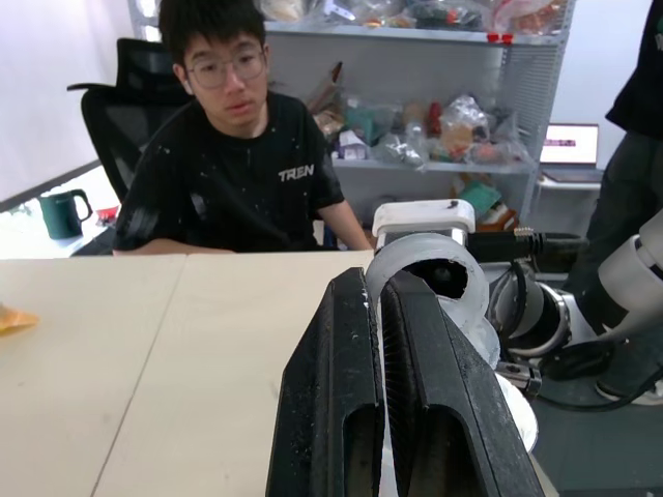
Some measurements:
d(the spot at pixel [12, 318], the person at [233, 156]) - 513mm.
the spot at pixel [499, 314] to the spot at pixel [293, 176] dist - 728mm.
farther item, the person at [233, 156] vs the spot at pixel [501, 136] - The spot at pixel [501, 136].
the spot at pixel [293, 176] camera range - 948mm.
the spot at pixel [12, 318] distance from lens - 483mm.
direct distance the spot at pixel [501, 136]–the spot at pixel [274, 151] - 1096mm.
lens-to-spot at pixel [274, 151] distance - 910mm.
